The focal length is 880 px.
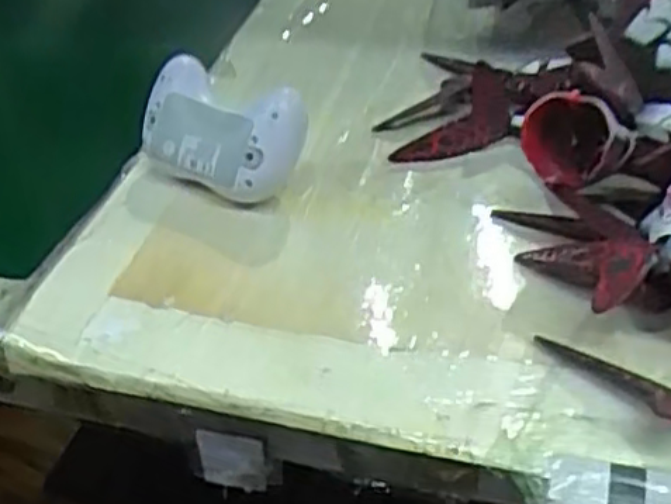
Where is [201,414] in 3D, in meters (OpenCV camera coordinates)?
(-0.066, 0.081, 0.437)

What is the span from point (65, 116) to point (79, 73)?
2.98 inches

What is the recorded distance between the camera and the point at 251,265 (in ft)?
1.69

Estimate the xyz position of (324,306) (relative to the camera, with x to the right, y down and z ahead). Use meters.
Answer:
(-0.006, 0.029, 0.480)

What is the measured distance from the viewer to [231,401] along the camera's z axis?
425 millimetres

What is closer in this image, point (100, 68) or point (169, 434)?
point (169, 434)

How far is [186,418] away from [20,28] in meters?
0.96

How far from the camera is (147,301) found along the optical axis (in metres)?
0.48

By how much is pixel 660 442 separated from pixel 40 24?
1.06m

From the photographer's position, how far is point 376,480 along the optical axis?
0.45 meters

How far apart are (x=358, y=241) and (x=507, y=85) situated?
0.18 m

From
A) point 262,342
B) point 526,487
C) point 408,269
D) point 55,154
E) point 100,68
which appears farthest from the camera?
point 55,154

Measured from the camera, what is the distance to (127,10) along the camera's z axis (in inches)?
41.47

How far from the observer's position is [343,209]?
0.54 metres

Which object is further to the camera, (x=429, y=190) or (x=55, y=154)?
(x=55, y=154)

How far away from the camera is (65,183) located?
1.19 m

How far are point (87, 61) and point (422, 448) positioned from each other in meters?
0.87

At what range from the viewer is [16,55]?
123.7cm

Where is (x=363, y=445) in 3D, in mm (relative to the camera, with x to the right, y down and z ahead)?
(13, 91, 416)

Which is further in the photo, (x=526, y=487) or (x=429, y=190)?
(x=429, y=190)

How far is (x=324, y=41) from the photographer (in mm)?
712

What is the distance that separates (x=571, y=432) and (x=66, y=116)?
0.94 metres

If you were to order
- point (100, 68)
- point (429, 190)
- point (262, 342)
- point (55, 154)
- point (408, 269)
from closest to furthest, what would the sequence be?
point (262, 342), point (408, 269), point (429, 190), point (100, 68), point (55, 154)
